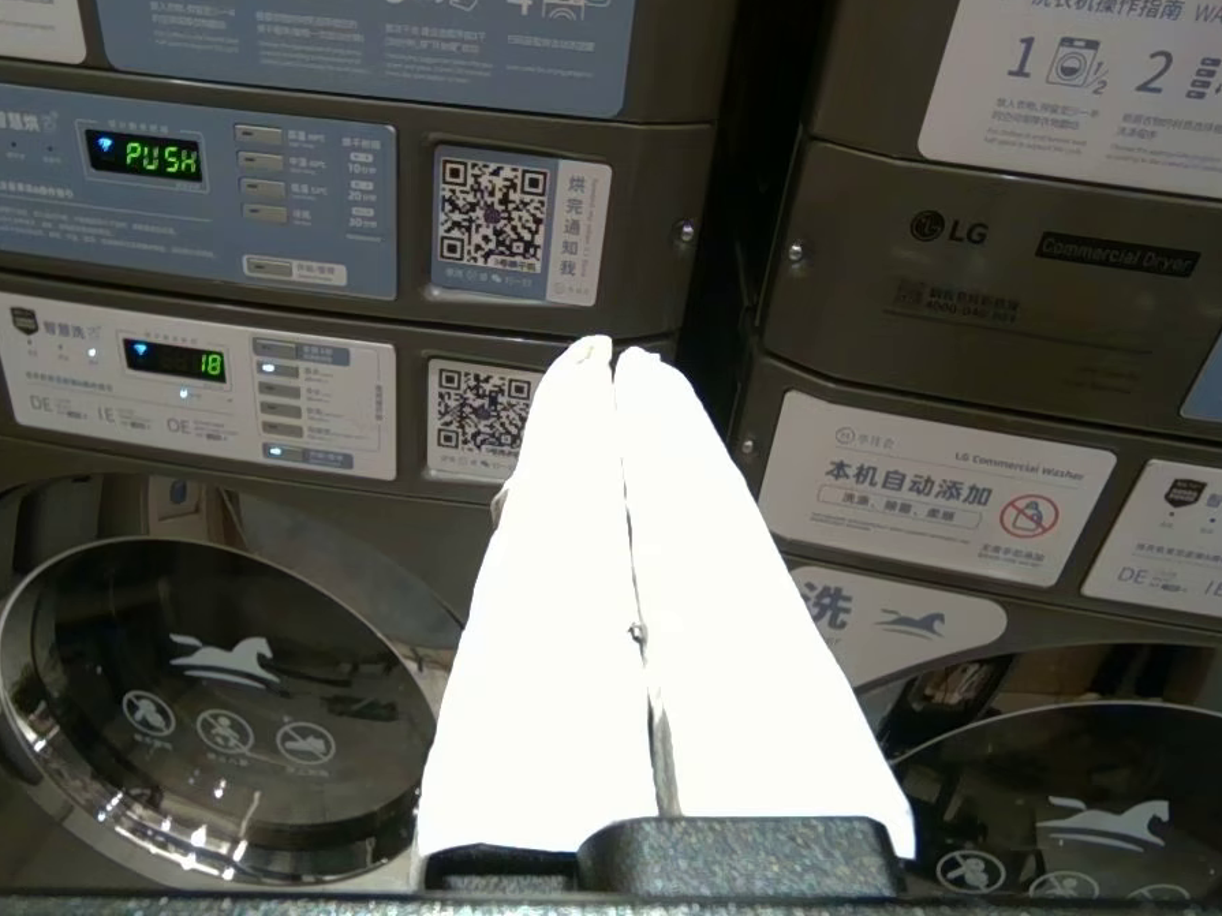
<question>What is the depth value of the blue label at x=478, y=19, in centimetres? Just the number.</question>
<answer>46.0</answer>
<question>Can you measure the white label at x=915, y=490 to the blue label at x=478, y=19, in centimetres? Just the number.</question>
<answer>37.4</answer>
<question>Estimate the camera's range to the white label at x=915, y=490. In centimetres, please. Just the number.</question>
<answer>55.8</answer>
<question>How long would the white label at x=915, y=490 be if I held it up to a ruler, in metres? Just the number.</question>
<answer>0.191</answer>
